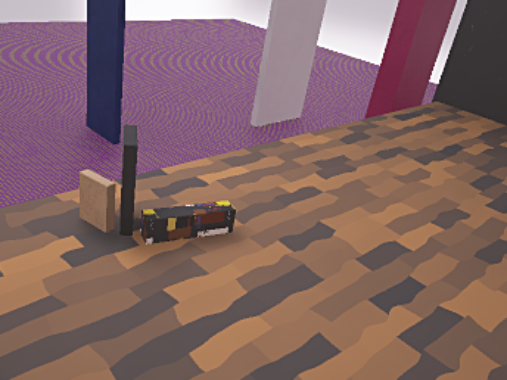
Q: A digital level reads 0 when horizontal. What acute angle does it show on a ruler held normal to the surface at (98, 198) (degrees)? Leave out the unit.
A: 0
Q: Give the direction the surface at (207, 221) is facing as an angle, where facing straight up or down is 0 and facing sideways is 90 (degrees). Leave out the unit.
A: 89
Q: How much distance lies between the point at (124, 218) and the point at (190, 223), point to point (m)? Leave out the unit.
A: 0.07
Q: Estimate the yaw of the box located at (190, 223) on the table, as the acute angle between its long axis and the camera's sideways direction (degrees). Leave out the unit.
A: 29
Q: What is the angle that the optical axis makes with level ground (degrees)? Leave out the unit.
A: 27
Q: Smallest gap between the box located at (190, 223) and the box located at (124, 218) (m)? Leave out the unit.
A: 0.01
